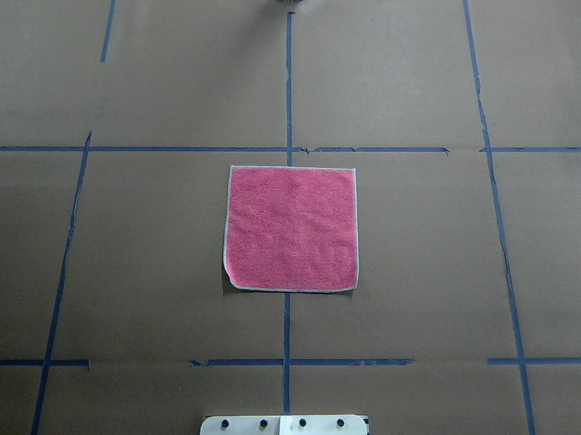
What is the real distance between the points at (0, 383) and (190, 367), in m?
0.307
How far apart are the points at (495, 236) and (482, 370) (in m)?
0.241
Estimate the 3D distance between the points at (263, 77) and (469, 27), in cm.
47.8
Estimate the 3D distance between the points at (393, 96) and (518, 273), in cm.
42.3
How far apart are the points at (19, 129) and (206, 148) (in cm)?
38.0
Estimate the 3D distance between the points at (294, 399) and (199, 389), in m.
0.156
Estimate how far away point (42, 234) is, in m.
0.828
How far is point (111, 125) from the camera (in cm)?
91.2
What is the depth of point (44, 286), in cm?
79.7
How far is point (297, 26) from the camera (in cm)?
100.8
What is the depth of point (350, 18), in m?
1.021
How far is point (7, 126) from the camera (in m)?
0.904
